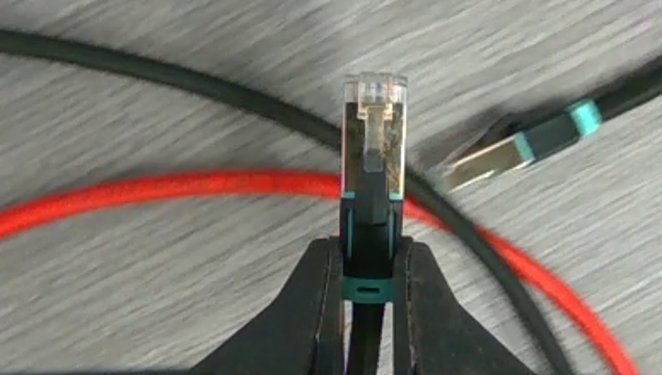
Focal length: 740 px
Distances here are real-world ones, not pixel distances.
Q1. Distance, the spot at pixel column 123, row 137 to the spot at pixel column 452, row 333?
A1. 4.6 inches

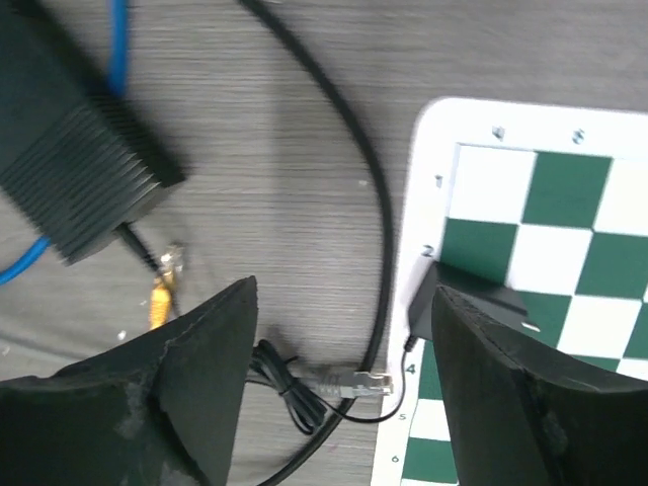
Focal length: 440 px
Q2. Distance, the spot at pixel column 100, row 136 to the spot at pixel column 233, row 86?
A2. 2.5 inches

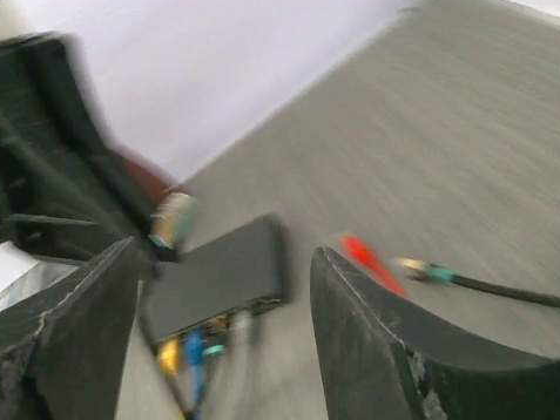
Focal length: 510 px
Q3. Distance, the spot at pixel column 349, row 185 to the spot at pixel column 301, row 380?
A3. 7.9 inches

